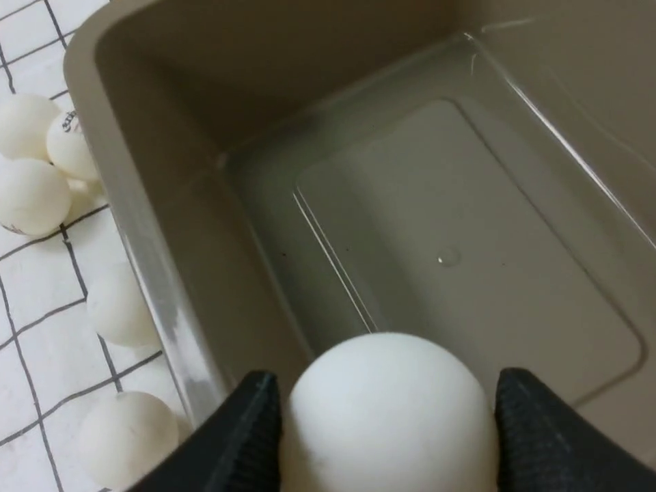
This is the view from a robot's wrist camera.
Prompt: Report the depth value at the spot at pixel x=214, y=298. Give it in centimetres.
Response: about 23.2 cm

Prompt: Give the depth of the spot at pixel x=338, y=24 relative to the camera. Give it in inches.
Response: about 12.7 in

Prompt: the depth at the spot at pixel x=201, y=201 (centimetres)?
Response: about 29.2 cm

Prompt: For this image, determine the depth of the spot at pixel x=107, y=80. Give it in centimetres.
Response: about 27.1 cm

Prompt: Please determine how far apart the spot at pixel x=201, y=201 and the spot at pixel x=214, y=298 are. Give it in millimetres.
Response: about 75 mm

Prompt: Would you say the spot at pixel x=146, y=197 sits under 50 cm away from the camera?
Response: yes

